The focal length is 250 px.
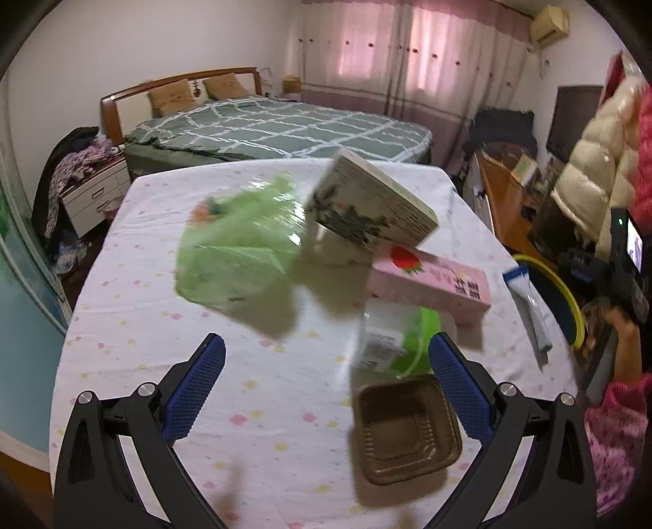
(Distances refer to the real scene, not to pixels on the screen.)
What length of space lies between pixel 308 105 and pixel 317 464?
2.82m

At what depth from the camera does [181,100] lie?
1.60 metres

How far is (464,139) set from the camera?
2253 mm

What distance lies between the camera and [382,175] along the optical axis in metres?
0.22

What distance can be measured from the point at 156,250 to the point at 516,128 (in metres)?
2.81

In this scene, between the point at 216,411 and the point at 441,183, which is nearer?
the point at 216,411

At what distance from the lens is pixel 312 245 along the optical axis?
25.7 cm

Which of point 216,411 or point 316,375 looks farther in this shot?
point 316,375

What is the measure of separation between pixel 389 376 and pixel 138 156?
6.267 ft

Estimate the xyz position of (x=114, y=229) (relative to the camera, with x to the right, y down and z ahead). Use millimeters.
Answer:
(-320, -59, 281)

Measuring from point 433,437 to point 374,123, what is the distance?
2063 mm

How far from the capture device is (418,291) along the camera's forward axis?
0.21 meters

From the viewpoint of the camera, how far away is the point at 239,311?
21.6 cm

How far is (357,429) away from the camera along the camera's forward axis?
0.13m

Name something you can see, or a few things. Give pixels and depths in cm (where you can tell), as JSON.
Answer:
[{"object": "crumpled green plastic bag", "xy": [241, 252], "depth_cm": 19.8}, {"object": "beige printed box", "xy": [366, 207], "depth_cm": 22.3}, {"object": "table", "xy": [265, 407], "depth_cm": 15.8}, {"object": "brown plastic tray", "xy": [403, 431], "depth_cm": 15.0}, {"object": "green checked bed", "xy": [285, 126], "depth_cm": 144.8}, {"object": "green lid", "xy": [426, 339]}]

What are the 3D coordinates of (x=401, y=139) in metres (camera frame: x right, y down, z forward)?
(0.512, -0.836, 1.423)

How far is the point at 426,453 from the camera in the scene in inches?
5.30
